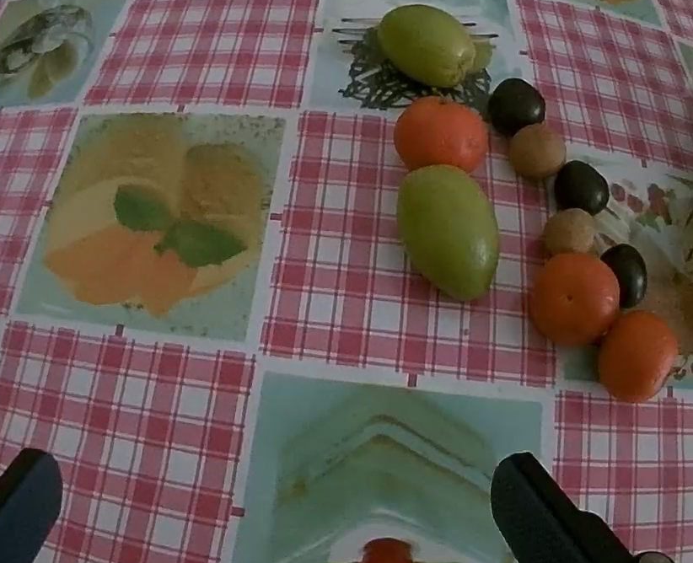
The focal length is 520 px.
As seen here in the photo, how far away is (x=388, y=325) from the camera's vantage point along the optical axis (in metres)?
0.205

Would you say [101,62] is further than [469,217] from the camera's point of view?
Yes

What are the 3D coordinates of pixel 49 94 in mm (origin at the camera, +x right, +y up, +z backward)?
(-168, 112, -251)

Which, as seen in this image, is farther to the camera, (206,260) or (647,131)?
(647,131)

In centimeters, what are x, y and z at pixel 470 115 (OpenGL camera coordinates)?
(5.4, 7.0, -20.9)

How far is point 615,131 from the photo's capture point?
24.6 centimetres

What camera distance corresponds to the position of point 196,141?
237mm

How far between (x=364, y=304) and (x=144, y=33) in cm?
21.1

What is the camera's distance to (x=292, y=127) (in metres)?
0.241

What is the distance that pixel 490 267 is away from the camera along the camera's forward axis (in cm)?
19.1

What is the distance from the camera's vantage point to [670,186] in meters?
0.235

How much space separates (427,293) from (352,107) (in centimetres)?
10.1

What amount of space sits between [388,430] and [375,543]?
0.043 meters

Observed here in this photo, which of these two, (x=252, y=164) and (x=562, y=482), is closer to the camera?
(x=562, y=482)

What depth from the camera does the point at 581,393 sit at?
0.196m

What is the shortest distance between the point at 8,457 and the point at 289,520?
0.402ft

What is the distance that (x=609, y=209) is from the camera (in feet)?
0.751

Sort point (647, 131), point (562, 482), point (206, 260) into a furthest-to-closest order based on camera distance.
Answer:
point (647, 131) → point (206, 260) → point (562, 482)

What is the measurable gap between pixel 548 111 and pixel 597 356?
0.128m

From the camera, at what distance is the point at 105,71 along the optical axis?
0.842 feet

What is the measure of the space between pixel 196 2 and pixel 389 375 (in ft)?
0.813

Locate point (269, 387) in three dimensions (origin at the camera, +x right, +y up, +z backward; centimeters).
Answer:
(-2.9, -4.1, -19.4)

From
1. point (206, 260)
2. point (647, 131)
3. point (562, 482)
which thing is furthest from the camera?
point (647, 131)
